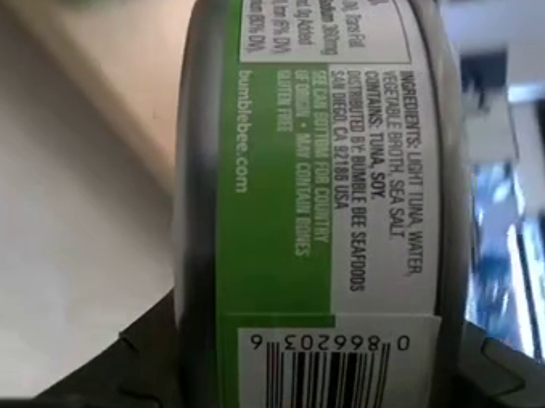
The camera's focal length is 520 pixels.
camera-to-spot at <295, 39> distance: 75 mm
estimated depth of the spot at <449, 196>: 66 mm
the spot at <13, 29> range from camera: 216 mm
